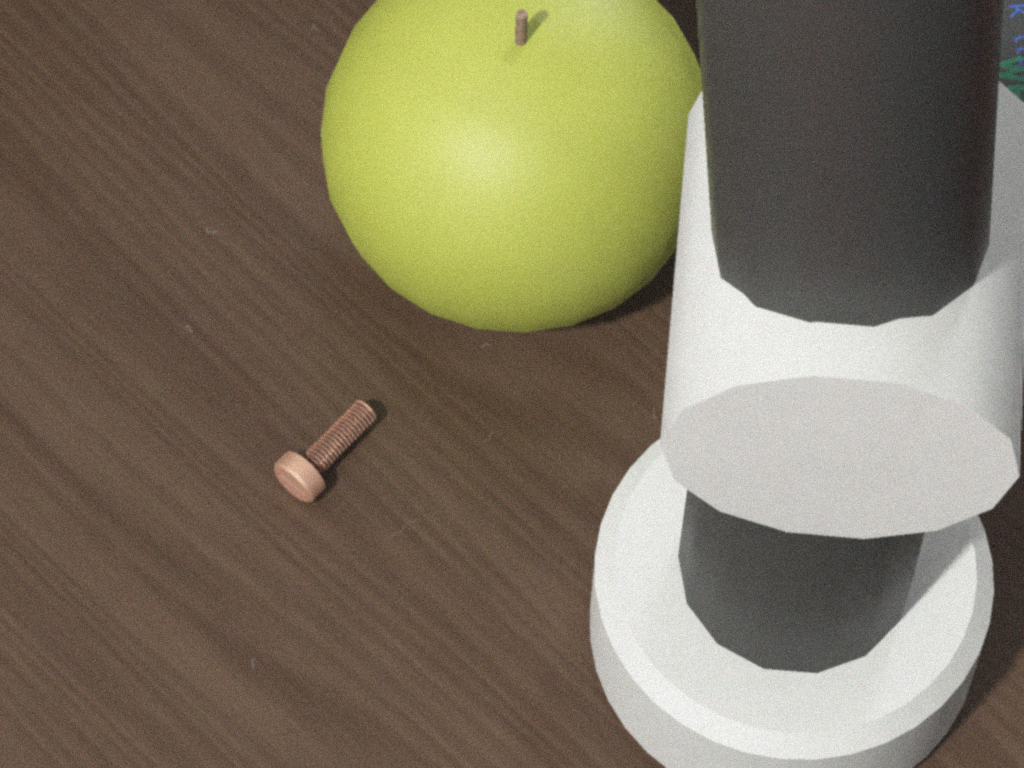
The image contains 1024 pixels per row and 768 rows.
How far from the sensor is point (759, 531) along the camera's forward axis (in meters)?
0.754

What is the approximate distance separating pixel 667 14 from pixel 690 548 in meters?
0.125

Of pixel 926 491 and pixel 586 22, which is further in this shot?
pixel 586 22

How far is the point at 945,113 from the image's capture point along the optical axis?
0.622m

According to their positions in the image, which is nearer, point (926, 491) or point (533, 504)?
point (926, 491)

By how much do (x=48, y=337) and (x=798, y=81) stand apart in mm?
308

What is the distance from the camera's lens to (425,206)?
823 millimetres

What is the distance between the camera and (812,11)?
58.9cm

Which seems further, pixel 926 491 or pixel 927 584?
pixel 927 584

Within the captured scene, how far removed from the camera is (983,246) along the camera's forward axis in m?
0.684

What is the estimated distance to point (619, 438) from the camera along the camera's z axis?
867 millimetres

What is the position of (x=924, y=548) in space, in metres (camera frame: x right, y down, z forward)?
(0.085, 0.034, 0.818)

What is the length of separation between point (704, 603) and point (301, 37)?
18.9cm

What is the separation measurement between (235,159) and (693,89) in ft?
0.384

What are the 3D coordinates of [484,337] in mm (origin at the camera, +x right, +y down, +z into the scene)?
(-6, -10, 878)

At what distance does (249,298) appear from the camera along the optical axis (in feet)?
2.892

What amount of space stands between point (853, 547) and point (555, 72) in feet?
0.424

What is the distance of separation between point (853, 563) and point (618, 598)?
0.068 m

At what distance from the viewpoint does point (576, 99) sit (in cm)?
81.9

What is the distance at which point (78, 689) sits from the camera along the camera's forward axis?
2.748 ft

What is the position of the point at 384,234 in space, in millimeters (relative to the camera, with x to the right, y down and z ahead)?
(-27, -31, 834)
